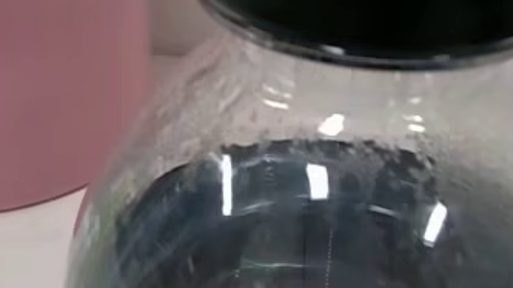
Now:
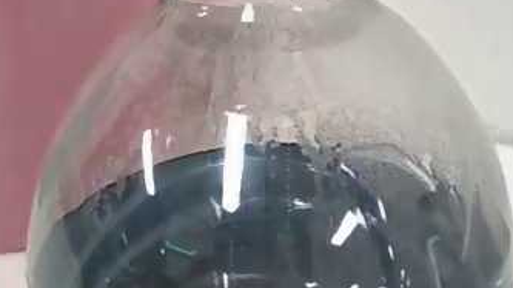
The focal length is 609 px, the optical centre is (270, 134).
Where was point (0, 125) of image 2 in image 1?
out of view
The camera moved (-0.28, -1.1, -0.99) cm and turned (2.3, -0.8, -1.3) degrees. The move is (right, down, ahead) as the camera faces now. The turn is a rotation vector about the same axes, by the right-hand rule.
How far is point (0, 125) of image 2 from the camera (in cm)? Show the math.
Match in image 1: out of view, so can't triangulate
Depth ≈ 23.6 cm
